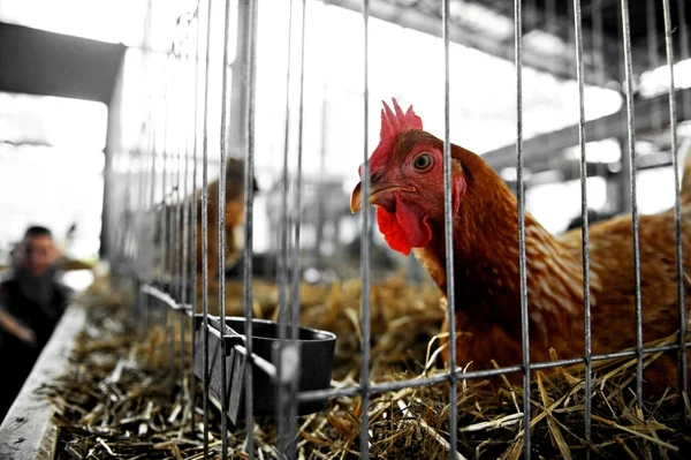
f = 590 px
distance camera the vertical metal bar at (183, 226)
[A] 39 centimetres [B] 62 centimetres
B
